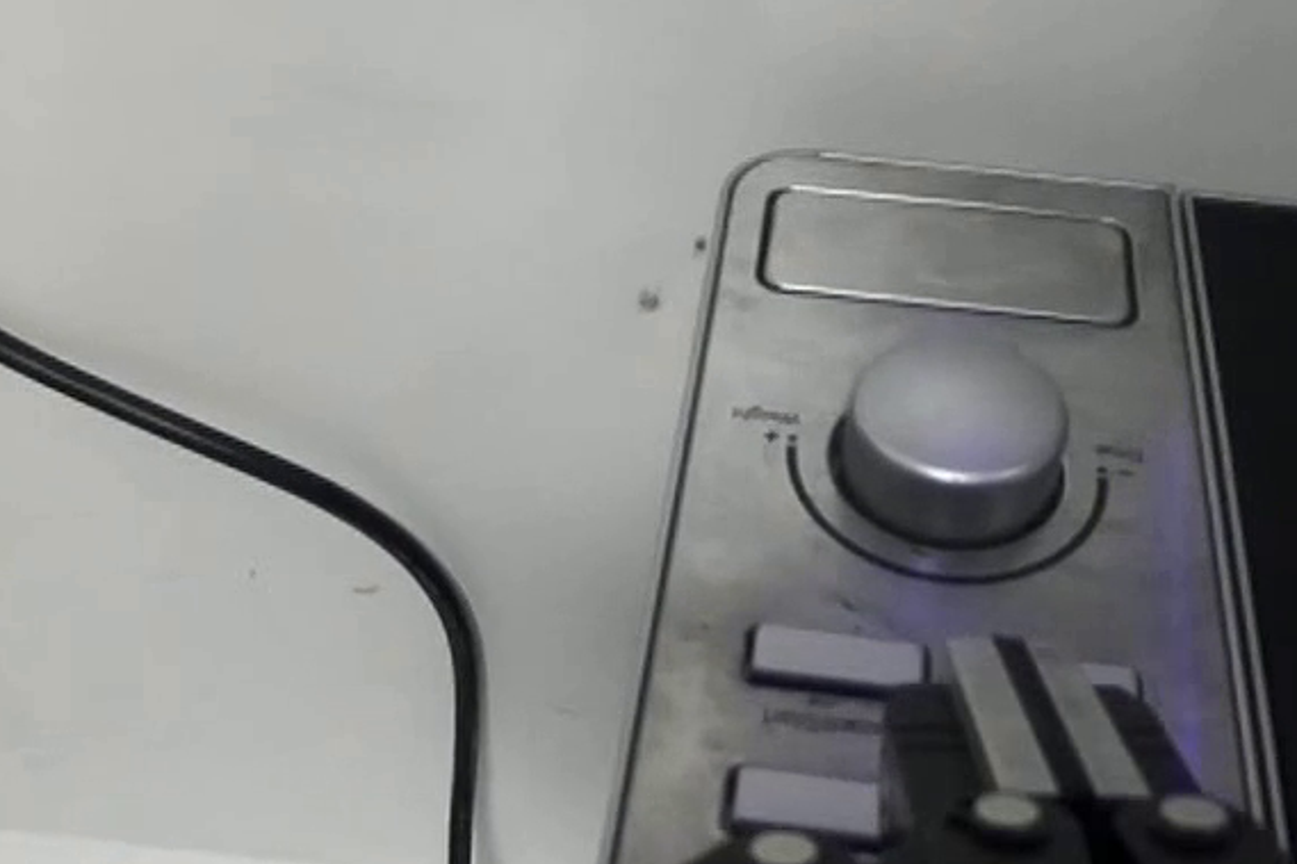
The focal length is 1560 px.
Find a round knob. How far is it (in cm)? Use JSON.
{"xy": [956, 427], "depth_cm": 21.2}
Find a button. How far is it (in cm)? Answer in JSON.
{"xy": [824, 662], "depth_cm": 19.7}
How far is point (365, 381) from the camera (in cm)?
34.4
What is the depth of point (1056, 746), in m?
0.14
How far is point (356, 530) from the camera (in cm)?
38.3
